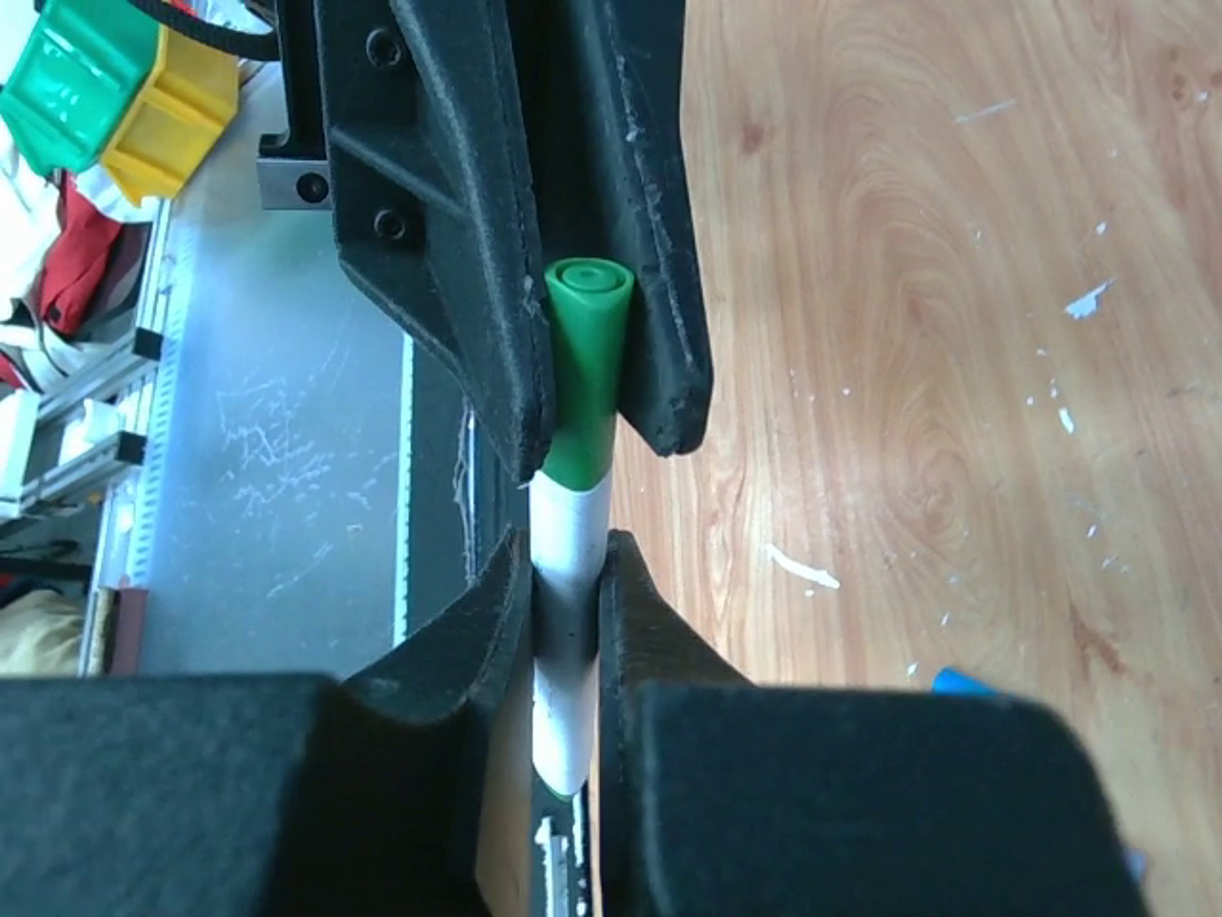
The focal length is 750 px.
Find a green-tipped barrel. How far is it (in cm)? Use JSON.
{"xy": [587, 287], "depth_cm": 9.0}
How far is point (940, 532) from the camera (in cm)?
26.7
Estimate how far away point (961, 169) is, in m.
0.294
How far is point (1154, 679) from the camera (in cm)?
22.1
